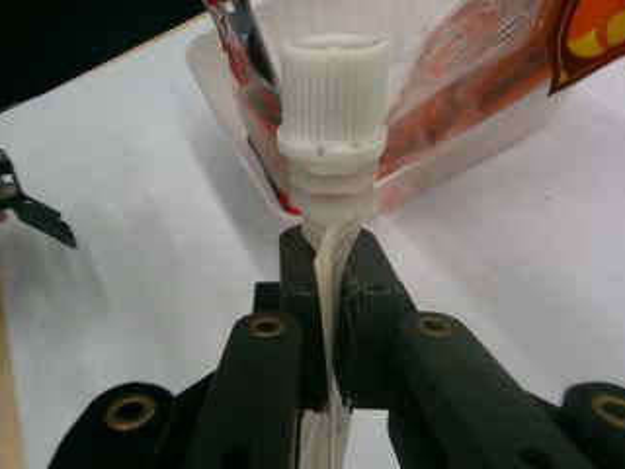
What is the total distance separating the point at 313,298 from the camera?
8.1 cm

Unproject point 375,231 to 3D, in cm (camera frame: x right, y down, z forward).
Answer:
(4.3, -0.2, 29.2)

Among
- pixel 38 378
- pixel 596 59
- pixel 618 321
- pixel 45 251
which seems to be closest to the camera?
pixel 596 59

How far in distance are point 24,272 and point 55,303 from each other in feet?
0.150

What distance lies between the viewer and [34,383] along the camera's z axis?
276 millimetres

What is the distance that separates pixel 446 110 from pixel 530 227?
0.098 m

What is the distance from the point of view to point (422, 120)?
258 millimetres

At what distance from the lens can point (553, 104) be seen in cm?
28.5

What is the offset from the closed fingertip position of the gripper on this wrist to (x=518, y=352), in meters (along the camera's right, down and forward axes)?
(0.113, 0.060, 0.132)

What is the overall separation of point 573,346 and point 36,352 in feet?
1.123

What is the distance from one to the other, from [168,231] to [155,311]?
0.063 meters

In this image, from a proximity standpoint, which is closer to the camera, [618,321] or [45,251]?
[618,321]

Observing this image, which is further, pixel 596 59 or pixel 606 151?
pixel 606 151

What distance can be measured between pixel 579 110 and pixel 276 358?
336 mm

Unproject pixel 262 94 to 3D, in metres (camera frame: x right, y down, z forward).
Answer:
(-0.025, -0.069, 0.209)

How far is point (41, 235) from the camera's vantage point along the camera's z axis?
0.333 m

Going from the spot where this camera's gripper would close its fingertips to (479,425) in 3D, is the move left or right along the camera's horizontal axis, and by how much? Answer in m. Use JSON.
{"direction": "right", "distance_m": 0.018}

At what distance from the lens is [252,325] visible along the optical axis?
72 mm

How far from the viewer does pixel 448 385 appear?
58 millimetres

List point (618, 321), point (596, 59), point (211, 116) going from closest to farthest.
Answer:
1. point (596, 59)
2. point (618, 321)
3. point (211, 116)

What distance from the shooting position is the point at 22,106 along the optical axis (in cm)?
41.5

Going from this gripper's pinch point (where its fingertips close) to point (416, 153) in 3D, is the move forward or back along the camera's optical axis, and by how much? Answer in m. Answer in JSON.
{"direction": "forward", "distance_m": 0.148}

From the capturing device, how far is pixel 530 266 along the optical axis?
267 millimetres

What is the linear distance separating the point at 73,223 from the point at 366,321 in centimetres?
32.9

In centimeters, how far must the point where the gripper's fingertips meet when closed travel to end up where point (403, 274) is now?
17.3

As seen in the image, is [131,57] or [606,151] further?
[131,57]

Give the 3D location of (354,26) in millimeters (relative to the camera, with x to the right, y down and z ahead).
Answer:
(32, -160, 328)
